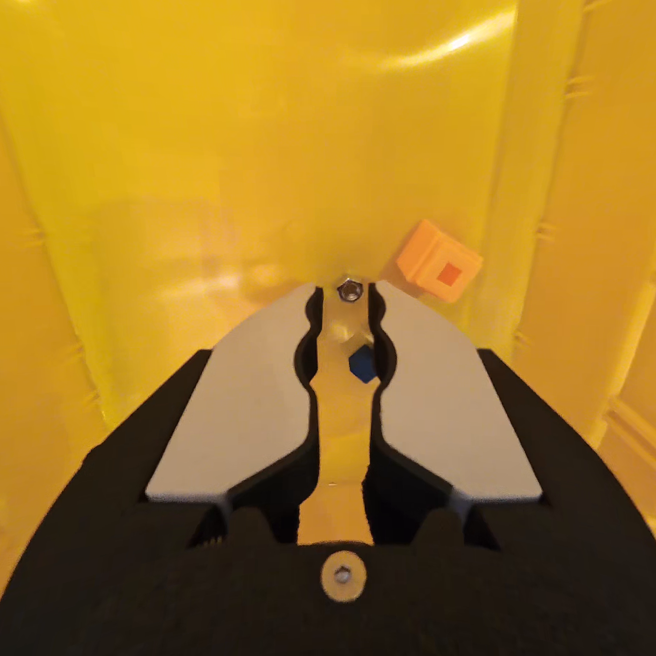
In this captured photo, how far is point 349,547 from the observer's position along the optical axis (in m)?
0.053

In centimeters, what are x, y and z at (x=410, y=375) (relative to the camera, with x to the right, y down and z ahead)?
(2.0, 1.1, 8.6)

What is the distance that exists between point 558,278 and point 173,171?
0.464 ft

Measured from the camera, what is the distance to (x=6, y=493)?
0.133 m

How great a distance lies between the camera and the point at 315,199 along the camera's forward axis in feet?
0.444

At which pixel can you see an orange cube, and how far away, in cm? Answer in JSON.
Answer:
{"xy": [437, 266], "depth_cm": 12.0}

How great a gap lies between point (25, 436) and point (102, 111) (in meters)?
0.112

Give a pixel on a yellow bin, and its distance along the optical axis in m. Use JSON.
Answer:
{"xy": [241, 84], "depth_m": 0.119}

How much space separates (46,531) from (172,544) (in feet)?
0.066

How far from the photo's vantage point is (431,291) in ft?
0.407

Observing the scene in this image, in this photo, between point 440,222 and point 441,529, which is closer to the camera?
point 441,529

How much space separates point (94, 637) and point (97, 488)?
0.98 inches

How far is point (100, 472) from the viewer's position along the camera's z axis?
0.229ft

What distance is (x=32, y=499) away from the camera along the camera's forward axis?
14.3cm

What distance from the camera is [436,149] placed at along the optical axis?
127 millimetres

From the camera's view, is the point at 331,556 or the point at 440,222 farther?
the point at 440,222

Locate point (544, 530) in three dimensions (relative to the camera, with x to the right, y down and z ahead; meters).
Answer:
(0.034, 0.031, 0.057)

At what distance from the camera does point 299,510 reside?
0.634ft

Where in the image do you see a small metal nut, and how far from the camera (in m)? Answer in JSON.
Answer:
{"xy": [349, 292], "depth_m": 0.148}
